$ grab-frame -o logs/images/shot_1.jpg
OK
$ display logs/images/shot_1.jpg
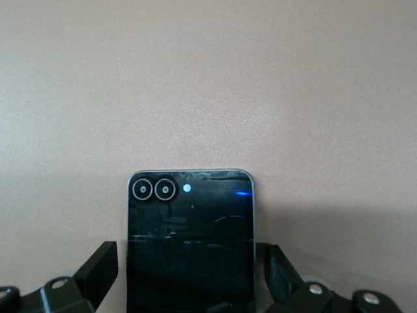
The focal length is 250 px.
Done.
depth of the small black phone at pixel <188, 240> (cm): 13.9
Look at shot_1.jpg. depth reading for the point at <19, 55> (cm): 18.4
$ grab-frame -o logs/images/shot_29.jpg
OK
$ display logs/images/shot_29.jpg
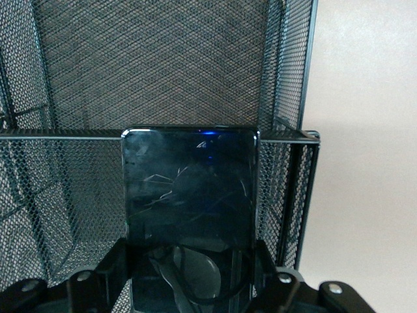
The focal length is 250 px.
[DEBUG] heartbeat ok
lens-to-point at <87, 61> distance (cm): 27.0
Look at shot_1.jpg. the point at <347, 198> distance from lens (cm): 14.0
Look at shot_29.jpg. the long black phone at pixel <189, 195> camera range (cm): 13.6
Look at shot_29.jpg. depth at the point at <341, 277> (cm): 38.5
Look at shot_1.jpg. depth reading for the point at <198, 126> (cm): 15.7
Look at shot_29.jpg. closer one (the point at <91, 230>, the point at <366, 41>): point at <366, 41>
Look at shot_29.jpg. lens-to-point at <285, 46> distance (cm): 20.3
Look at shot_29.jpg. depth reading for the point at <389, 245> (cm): 36.9
